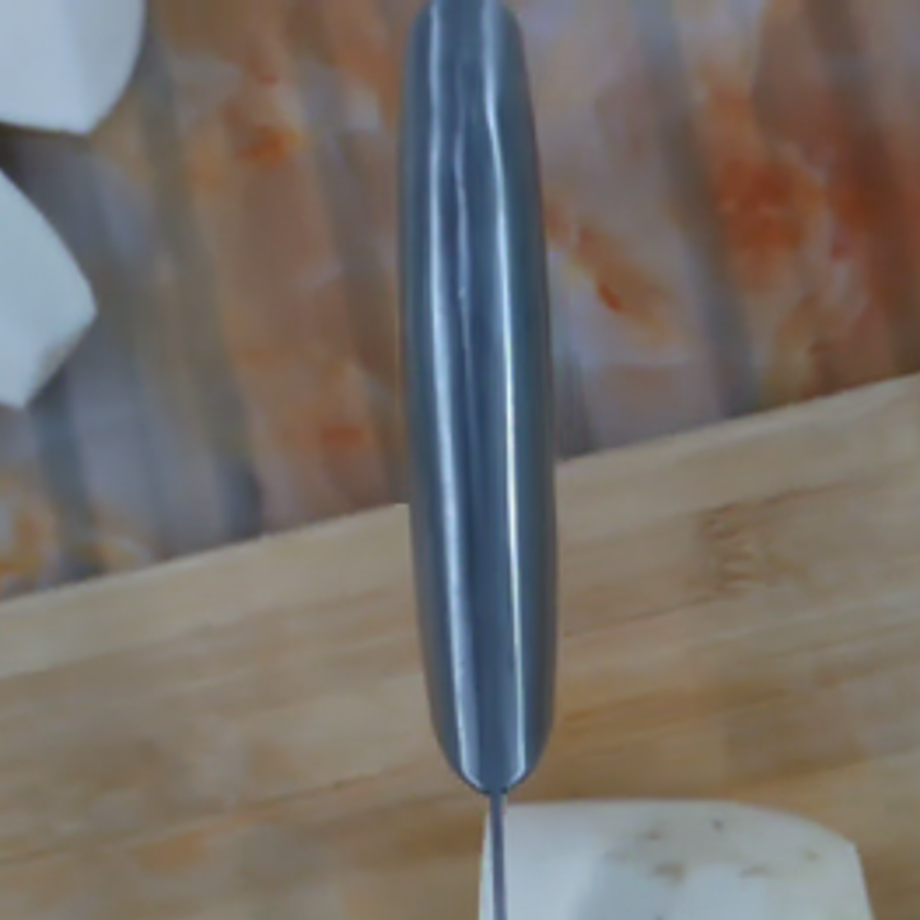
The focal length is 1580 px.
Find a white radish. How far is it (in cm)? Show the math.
Pixel: (666, 890)
Opposite edges: (510, 897), (862, 875)
Span in the image = √((862 − 510)² + (897 − 875)²) = 353 px
Actual span ≈ 7.3 cm
Distance = focal length × actual span / span in the image = 1580 × 7.3 / 353 = 32.7 cm
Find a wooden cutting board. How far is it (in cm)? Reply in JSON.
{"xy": [92, 816], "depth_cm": 35.8}
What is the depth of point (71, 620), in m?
0.36
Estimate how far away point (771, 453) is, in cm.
34.9
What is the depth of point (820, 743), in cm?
34.2
